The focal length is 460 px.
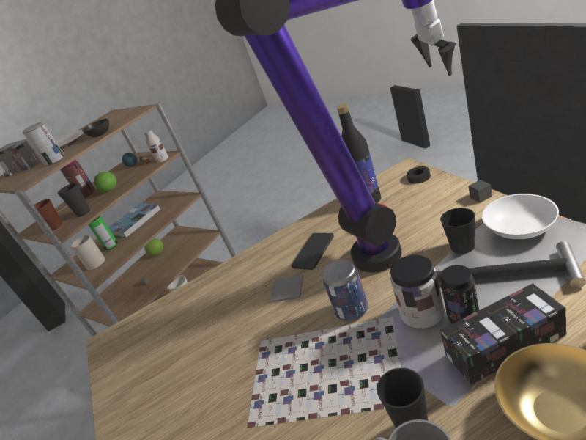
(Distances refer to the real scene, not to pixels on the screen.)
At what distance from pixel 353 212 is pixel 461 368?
39.3 centimetres

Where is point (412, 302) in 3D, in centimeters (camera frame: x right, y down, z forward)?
(22.7, 15.6, 87.6)

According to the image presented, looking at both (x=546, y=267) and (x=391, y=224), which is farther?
(x=391, y=224)

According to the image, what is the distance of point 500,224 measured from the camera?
3.570 ft

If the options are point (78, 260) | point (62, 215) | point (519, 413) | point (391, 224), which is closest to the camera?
point (519, 413)

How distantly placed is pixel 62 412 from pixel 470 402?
71.64 inches

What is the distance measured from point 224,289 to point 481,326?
67.7 centimetres

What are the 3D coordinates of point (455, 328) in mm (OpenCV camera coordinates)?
(283, 190, 805)

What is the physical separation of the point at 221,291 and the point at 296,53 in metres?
0.667

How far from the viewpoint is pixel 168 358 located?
3.570ft

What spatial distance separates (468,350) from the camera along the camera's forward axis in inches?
29.95

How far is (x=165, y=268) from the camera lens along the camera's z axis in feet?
6.112

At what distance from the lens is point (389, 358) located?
0.884 metres

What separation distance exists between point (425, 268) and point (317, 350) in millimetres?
281

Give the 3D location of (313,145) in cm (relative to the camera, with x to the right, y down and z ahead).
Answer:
(4.0, -14.9, 92.6)

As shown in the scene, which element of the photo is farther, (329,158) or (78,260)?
(78,260)

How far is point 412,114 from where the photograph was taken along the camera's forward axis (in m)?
2.754

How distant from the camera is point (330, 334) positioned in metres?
0.984

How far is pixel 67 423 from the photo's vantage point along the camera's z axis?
1897 millimetres

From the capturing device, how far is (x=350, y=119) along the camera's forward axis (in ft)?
4.040

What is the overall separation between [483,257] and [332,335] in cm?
37.7

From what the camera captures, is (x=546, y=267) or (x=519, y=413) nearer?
(x=519, y=413)

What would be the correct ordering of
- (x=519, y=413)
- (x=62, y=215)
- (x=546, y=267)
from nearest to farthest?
(x=519, y=413), (x=546, y=267), (x=62, y=215)
